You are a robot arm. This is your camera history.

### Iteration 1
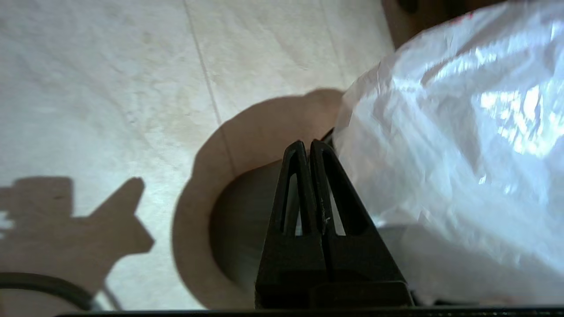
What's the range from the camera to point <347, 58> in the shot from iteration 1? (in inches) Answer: 25.0 inches.
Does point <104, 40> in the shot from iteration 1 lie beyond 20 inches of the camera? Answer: No.

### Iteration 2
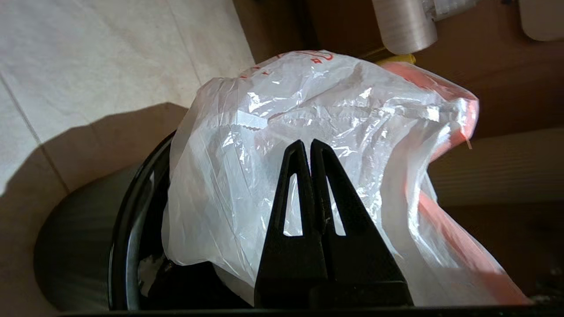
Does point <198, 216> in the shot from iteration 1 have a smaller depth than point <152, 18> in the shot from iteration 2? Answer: Yes.
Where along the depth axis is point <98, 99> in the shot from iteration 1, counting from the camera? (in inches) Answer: 14.9 inches.

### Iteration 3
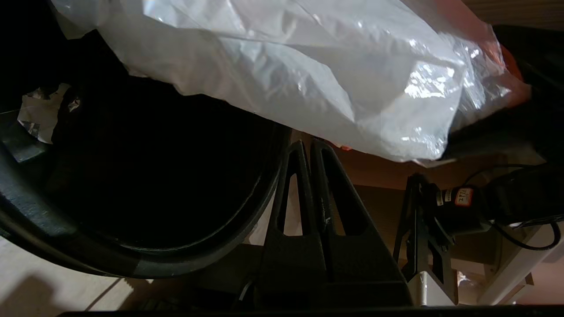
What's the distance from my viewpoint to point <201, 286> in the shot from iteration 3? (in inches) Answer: 20.5 inches.
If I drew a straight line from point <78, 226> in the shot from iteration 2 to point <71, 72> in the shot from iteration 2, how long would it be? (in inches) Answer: 9.3 inches.

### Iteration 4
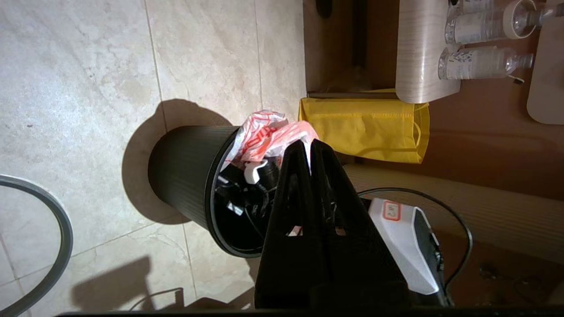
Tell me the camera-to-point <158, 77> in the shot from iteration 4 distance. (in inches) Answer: 24.1 inches.
